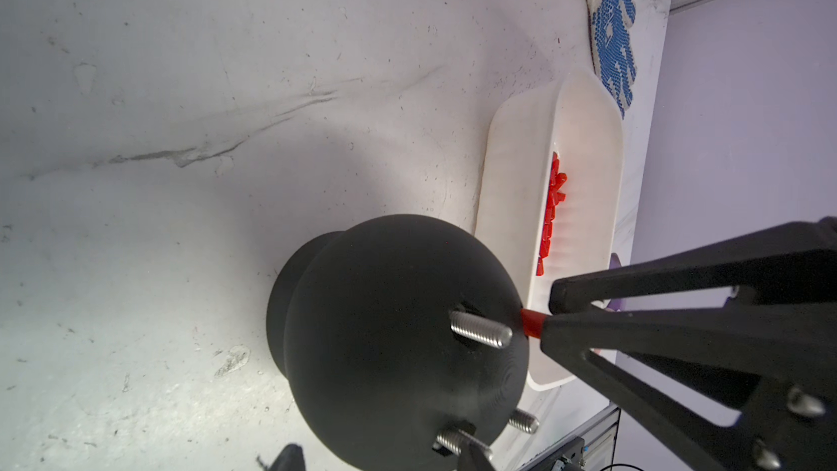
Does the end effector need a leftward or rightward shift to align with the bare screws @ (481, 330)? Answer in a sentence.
Horizontally, the bare screws @ (481, 330) is offset from the gripper to the right.
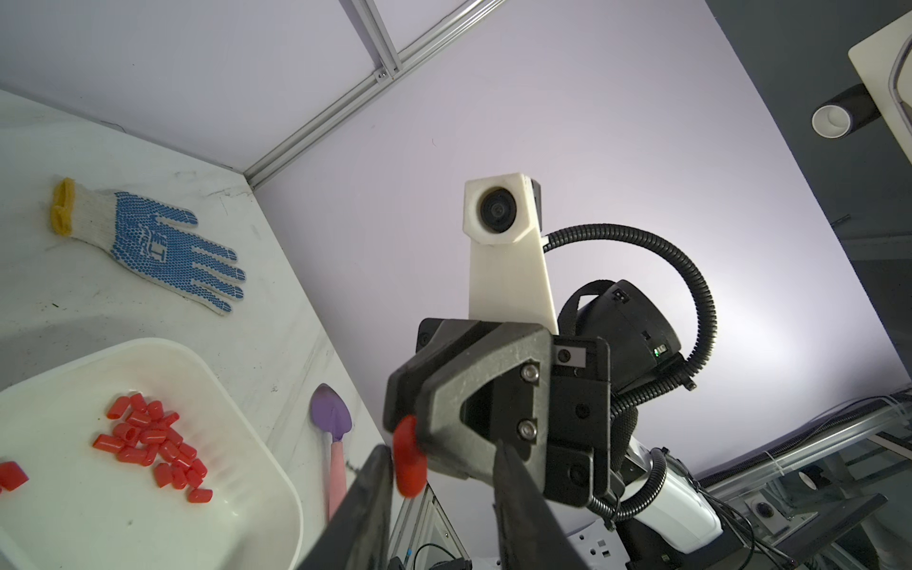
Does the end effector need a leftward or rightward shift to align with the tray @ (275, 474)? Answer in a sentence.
Horizontally, the tray @ (275, 474) is offset from the gripper to the left.
